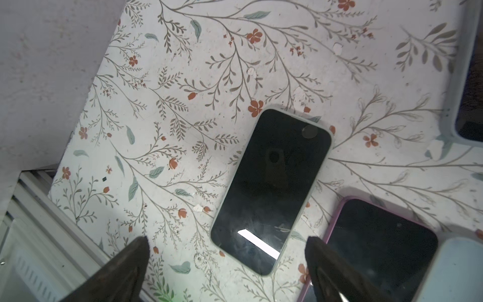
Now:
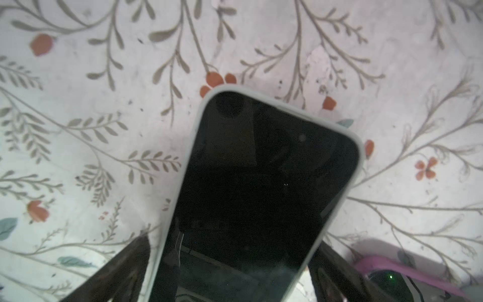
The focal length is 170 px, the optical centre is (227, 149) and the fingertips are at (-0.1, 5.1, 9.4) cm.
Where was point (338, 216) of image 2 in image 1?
[323, 169]
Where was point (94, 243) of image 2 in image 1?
[193, 181]
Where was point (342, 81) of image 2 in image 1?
[311, 100]
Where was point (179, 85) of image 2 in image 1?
[239, 106]
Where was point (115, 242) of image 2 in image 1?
[203, 181]
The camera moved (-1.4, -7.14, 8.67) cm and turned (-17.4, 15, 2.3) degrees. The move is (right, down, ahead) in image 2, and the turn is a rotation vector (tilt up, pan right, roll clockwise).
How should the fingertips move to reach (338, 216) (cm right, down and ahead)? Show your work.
Same point in image 1: (323, 169)
Lens distortion: small
Without the rotation = (323, 169) rotated by (17.4, -15, -2.3) degrees = (271, 115)
Shift in y = 115 − 216 = -101 px
Pixels from centre = 115 − 149 = -34 px
Depth = (focal length × move down − pixels from centre × move ahead) ÷ shift = (170 × (-7.14) − (-34) × 8.67) ÷ (-101) = (-1213.8 − (-294.78)) ÷ (-101) = -919.02 ÷ (-101) = 9.1 cm
Right of the camera ≈ 6.0 cm
Down from the camera ≈ 3.4 cm
From the fingertips = (right, down, depth) − fingertips = (6.0, 3.4, 9.1) − (-0.1, 5.1, 9.4) = (6.1, -1.7, -0.3) cm
Between the fingers? no
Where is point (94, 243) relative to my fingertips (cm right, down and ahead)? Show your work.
Same point in image 1: (193, 181)
Lens distortion: small
Without the rotation = (193, 181) rotated by (17.4, -15, -2.3) degrees = (144, 132)
Shift in y = 132 − 243 = -111 px
Pixels from centre = 132 − 149 = -17 px
Depth = (focal length × move down − pixels from centre × move ahead) ÷ shift = (170 × (-7.14) − (-17) × 8.67) ÷ (-111) = (-1213.8 − (-147.39)) ÷ (-111) = -1066.41 ÷ (-111) = 9.6 cm
Right of the camera ≈ -7.5 cm
Down from the camera ≈ 5.0 cm
From the fingertips = (right, down, depth) − fingertips = (-7.5, 5.0, 9.6) − (-0.1, 5.1, 9.4) = (-7.4, -0.1, 0.2) cm
Between the fingers? no
